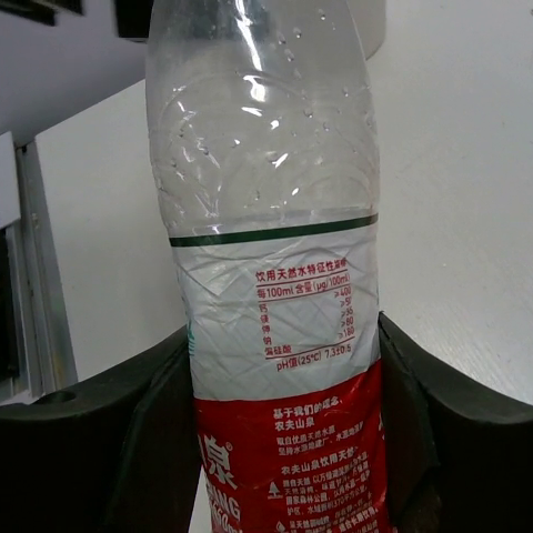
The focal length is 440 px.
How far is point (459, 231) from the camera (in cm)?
40.3
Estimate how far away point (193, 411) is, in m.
0.111
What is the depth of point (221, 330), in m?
0.099
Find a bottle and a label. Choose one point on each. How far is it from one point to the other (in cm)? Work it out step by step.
Bottle: pixel (261, 110), depth ≈ 10.2 cm
Label: pixel (281, 300), depth ≈ 9.8 cm
Offset across the image ≈ 4.5 cm
Depth offset = 10.2 - 9.8 = 0.4 cm
Straight-line distance = √(offset across the image² + depth offset²) = √(4.5² + 0.4²) = 4.5 cm
